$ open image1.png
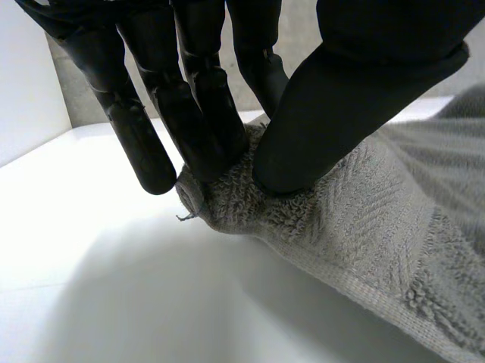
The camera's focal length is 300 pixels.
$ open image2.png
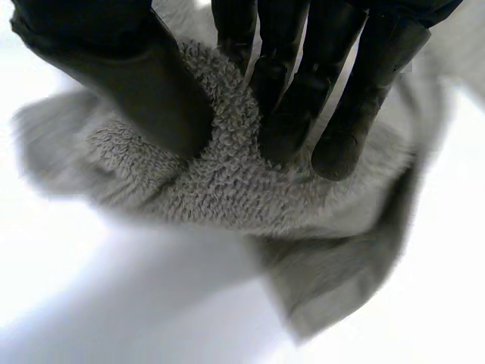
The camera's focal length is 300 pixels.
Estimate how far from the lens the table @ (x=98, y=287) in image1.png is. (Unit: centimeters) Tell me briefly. 19.9 cm, roughly.
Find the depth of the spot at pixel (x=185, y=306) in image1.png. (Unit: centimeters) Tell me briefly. Estimated at 18.3 cm.
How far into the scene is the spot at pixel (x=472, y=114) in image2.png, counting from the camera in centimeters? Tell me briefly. Maybe 54.3 cm.
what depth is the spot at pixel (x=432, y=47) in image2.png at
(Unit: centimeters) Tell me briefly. That's 60.2 cm.
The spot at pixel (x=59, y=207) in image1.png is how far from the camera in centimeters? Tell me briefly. The depth is 29.7 cm.
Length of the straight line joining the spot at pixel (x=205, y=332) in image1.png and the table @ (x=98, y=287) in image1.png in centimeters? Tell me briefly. approx 8.3 cm
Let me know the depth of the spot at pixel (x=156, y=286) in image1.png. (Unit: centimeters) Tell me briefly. Somewhere near 19.9 cm.
